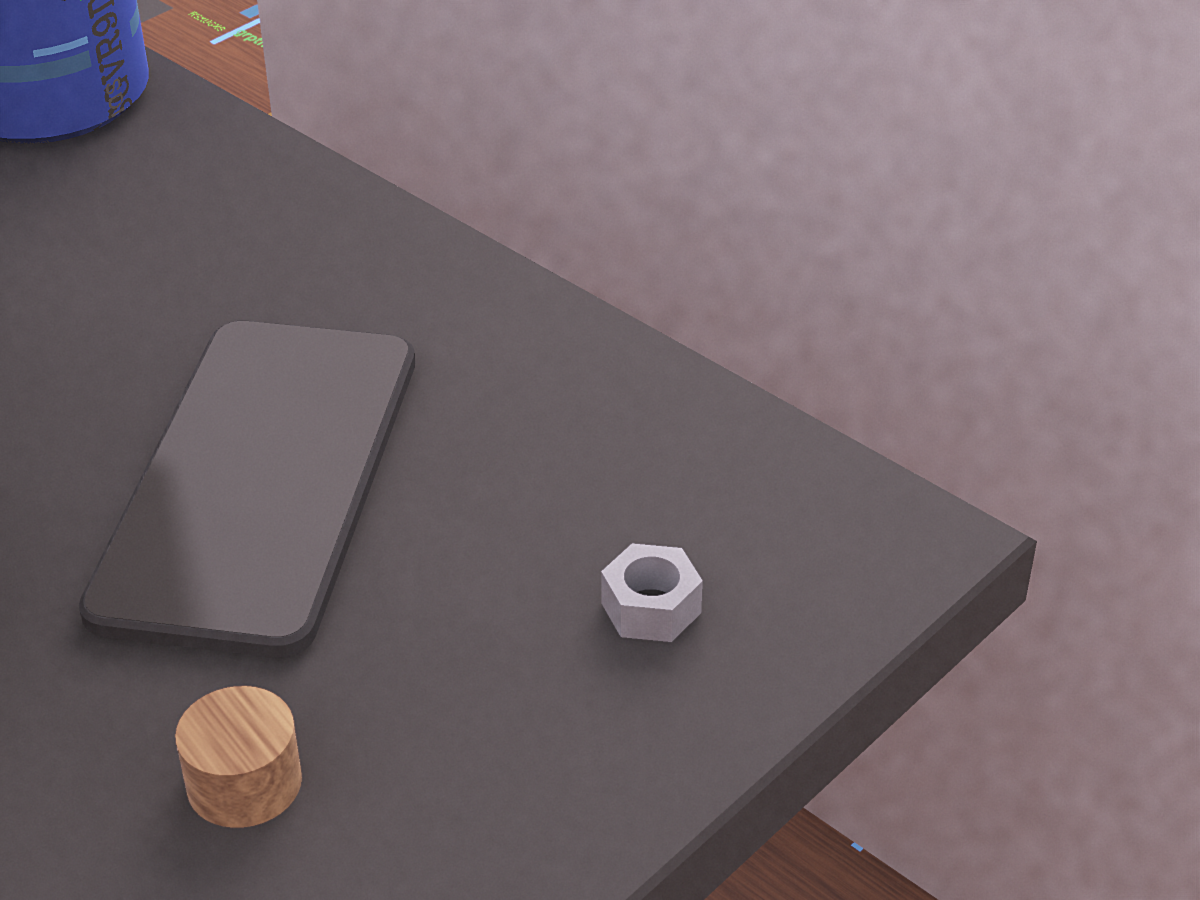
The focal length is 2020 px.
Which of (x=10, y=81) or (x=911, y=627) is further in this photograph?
(x=10, y=81)

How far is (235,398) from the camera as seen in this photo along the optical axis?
657 mm

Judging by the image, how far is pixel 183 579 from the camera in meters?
0.594

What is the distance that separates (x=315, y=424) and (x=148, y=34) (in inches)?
61.09

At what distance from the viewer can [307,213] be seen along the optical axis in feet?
2.465

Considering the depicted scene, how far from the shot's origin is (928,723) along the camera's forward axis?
3.899 feet

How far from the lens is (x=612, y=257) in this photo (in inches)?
46.39

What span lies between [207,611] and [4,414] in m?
0.129

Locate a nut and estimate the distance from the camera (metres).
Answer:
(655, 575), 0.598 metres

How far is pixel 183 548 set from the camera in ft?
1.983

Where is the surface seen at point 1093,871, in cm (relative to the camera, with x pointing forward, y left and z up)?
(115.0, -28.1, -24.0)

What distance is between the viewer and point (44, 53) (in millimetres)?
758

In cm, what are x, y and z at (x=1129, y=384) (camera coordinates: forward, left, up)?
(95.1, -24.9, 3.1)

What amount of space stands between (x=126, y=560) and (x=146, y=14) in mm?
1635

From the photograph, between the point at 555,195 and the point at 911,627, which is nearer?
the point at 911,627

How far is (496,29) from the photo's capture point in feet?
3.768

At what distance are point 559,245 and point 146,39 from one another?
102.7 cm

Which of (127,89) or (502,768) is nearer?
(502,768)
